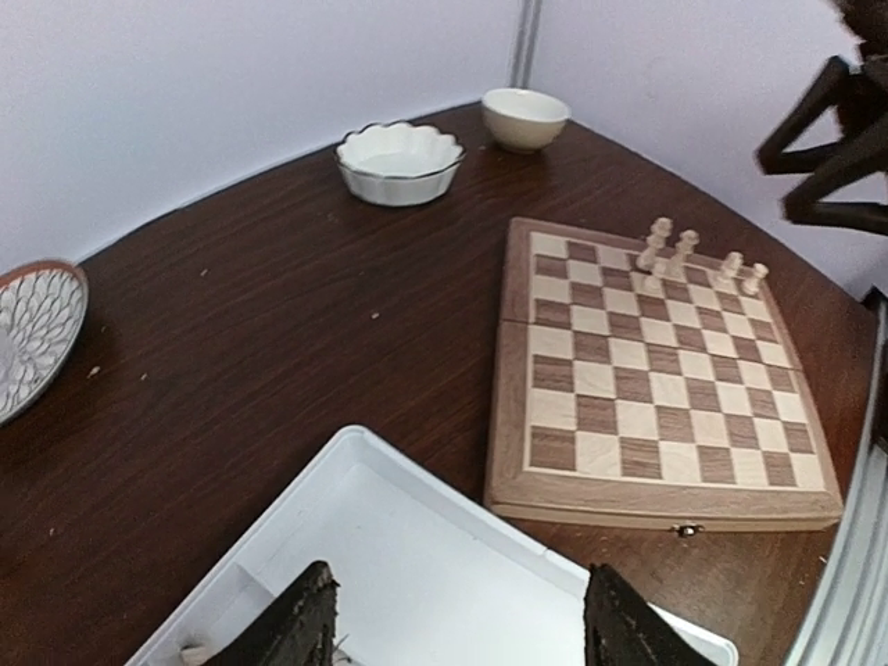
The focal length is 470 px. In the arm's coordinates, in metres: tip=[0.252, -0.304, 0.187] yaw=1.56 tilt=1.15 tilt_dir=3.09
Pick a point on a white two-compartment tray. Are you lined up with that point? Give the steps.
White two-compartment tray: pixel (446, 586)
Where the gripper would land if lowered straight down: (434, 647)
Gap right in the picture ~ 0.006 m
Gap up in the picture ~ 0.037 m
Picture right, in the arm's axes = (cos(yaw), sin(yaw)) = (cos(1.56), sin(1.56)) = (0.011, 1.000)
Picture up, in the arm's axes = (-sin(yaw), cos(yaw)) = (-1.000, 0.011)
Move = gap right * picture right + gap up * picture up = 0.006 * (0.011, 1.000) + 0.037 * (-1.000, 0.011) = (-0.037, 0.006) m
New position = tip + move = (0.252, -0.304) + (-0.037, 0.006) = (0.215, -0.298) m
Length of the move = sqrt((-0.037)**2 + 0.006**2) = 0.037 m
Lined up (within 0.02 m)? 0.037 >= 0.02, so no
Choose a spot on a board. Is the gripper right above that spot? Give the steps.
Board: pixel (655, 405)
Where the gripper would land if lowered straight down: (434, 647)
Gap right in the picture ~ 0.153 m
Gap up in the picture ~ 0.155 m
Picture right, in the arm's axes = (cos(yaw), sin(yaw)) = (cos(1.56), sin(1.56)) = (0.011, 1.000)
Picture up, in the arm's axes = (-sin(yaw), cos(yaw)) = (-1.000, 0.011)
Move = gap right * picture right + gap up * picture up = 0.153 * (0.011, 1.000) + 0.155 * (-1.000, 0.011) = (-0.153, 0.155) m
New position = tip + move = (0.252, -0.304) + (-0.153, 0.155) = (0.099, -0.149) m
Length of the move = sqrt((-0.153)**2 + 0.155**2) = 0.218 m
Lined up (within 0.02 m)? 0.218 >= 0.02, so no
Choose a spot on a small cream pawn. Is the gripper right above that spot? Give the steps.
Small cream pawn: pixel (751, 285)
Where the gripper would land if lowered straight down: (434, 647)
Gap right in the picture ~ 0.307 m
Gap up in the picture ~ 0.295 m
Picture right, in the arm's axes = (cos(yaw), sin(yaw)) = (cos(1.56), sin(1.56)) = (0.011, 1.000)
Picture up, in the arm's axes = (-sin(yaw), cos(yaw)) = (-1.000, 0.011)
Move = gap right * picture right + gap up * picture up = 0.307 * (0.011, 1.000) + 0.295 * (-1.000, 0.011) = (-0.292, 0.310) m
New position = tip + move = (0.252, -0.304) + (-0.292, 0.310) = (-0.040, 0.006) m
Length of the move = sqrt((-0.292)**2 + 0.310**2) = 0.426 m
Lined up (within 0.02 m)? 0.426 >= 0.02, so no
